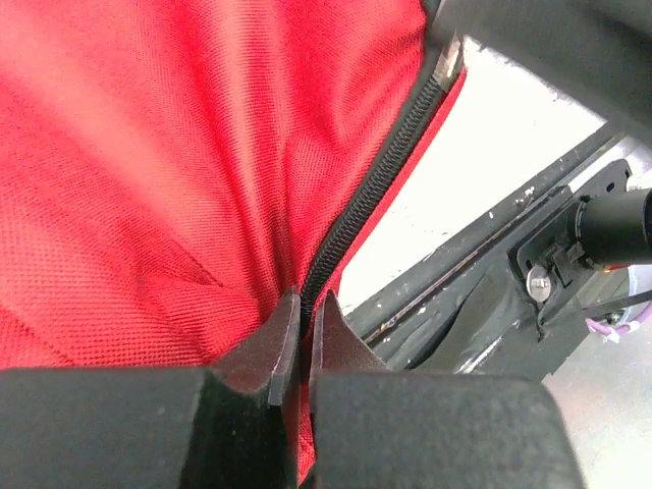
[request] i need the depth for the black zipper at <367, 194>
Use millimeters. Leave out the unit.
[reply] 147
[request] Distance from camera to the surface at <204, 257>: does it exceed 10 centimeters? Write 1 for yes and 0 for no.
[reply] 1
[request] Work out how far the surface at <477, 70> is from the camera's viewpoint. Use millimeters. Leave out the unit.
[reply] 323
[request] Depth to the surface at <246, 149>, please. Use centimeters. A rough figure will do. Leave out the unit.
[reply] 17
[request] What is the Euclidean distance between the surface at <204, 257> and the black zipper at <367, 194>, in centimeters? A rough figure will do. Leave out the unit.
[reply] 8
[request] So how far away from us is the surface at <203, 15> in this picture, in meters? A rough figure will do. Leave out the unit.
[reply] 0.16
